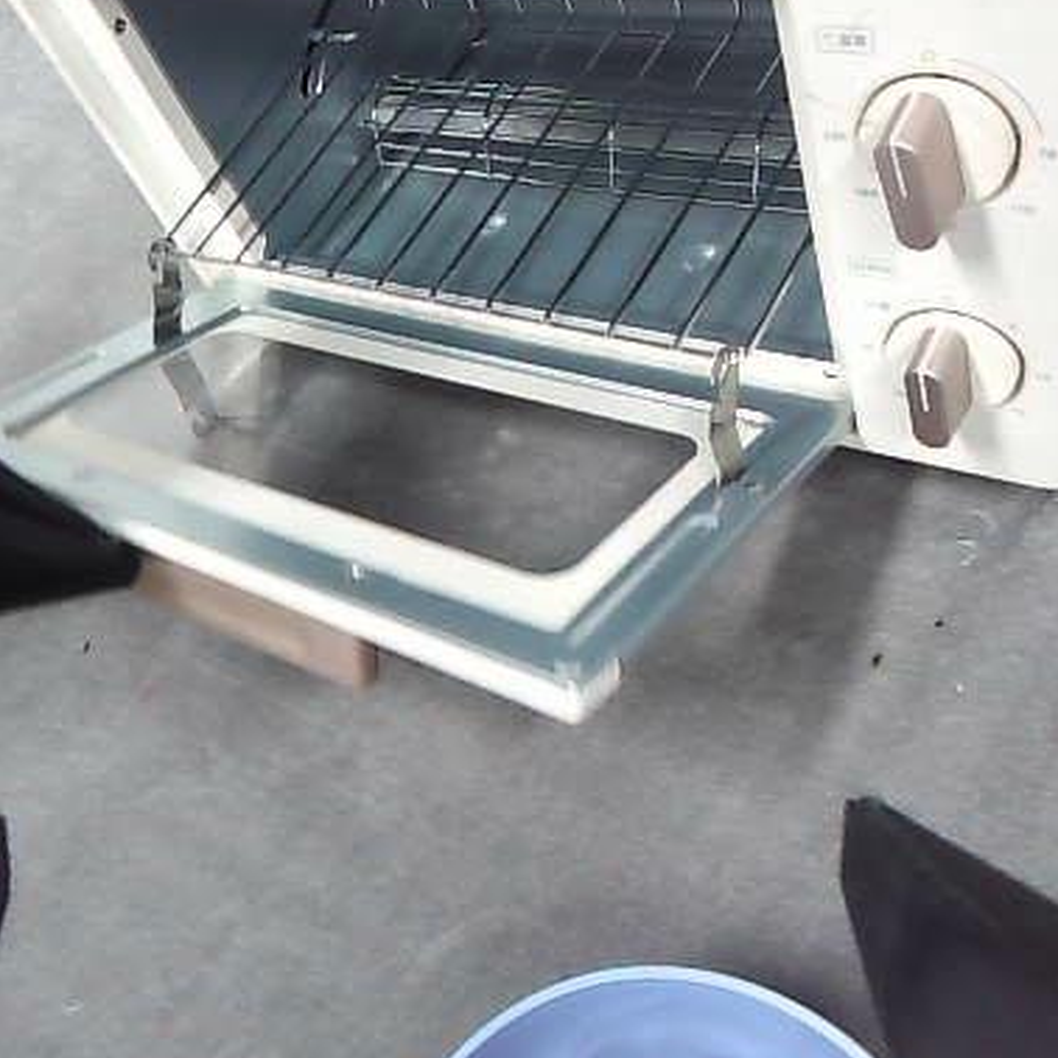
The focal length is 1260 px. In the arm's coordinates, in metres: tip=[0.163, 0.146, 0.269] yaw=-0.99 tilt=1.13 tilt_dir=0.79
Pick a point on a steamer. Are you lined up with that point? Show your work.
Steamer: pixel (955, 46)
Where the gripper would land, going straight down: below the picture
Error right in the picture: about 0.093 m
Error up in the picture: about 0.197 m
Picture right, in the arm's axes = (cos(yaw), sin(yaw)) = (cos(-0.99), sin(-0.99)) = (0.549, -0.836)
Picture up, in the arm's axes = (-sin(yaw), cos(yaw)) = (0.836, 0.549)
Move = error right * picture right + error up * picture up = 0.093 * (0.549, -0.836) + 0.197 * (0.836, 0.549) = (0.216, 0.030) m
Target = tip + move = (0.163, 0.146) + (0.216, 0.030) = (0.379, 0.176) m
Length of the move = sqrt(0.216^2 + 0.030^2) = 0.218 m
Lined up (within 0.02 m)? 0.218 >= 0.02, so no
